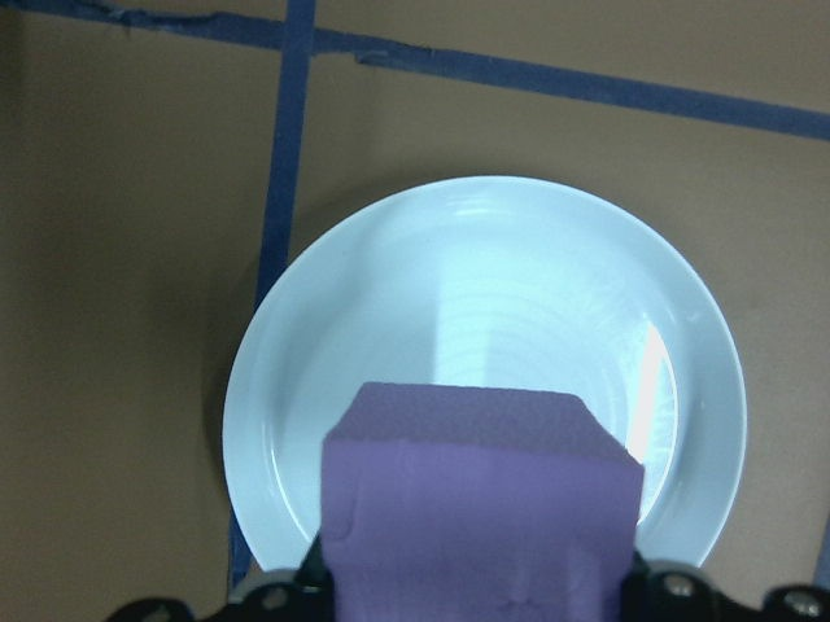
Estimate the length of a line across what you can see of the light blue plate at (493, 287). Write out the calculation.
Real span ≈ 18.9 cm
Edges: (230, 374), (743, 369)
Apparent span = sqrt((743 - 230)^2 + (374 - 369)^2) = 513 px
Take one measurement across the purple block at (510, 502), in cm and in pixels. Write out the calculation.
Real span ≈ 6.2 cm
Edges: (322, 502), (638, 502)
Apparent span = 638 - 322 = 316 px
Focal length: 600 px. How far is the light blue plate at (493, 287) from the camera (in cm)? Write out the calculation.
Distance = focal length * real span / apparent span = 600 * 18.9 / 513 = 22.1 cm
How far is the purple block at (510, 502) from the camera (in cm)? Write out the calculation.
Distance = focal length * real span / apparent span = 600 * 6.2 / 316 = 11.8 cm
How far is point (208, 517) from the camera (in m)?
0.234
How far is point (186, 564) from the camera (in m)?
0.236
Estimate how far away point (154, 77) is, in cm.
21.1
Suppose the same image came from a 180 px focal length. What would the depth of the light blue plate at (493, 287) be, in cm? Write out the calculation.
Distance = focal length * real span / apparent span = 180 * 18.9 / 513 = 6.6 cm
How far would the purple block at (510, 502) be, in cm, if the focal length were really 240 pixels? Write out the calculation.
Distance = focal length * real span / apparent span = 240 * 6.2 / 316 = 4.7 cm
